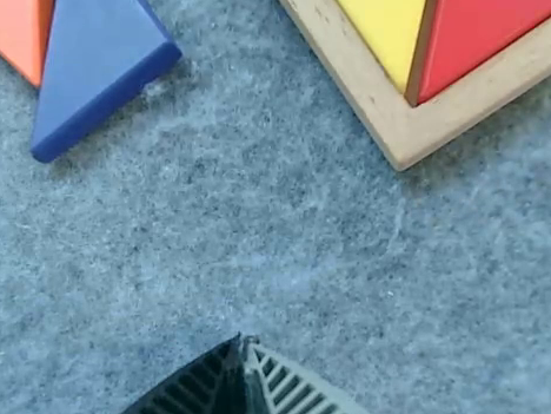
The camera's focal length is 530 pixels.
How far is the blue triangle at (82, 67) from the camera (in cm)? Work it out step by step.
Real size ≈ 2.7 cm
Edges: (51, 28), (116, 110)
Size in the image = √((116 - 51)² + (110 - 28)²) = 105 px
Depth = focal length × real size / size in the image = 530 × 2.7 / 105 = 13.6 cm
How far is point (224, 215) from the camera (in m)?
0.135
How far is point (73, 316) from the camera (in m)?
0.141
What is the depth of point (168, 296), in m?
0.137
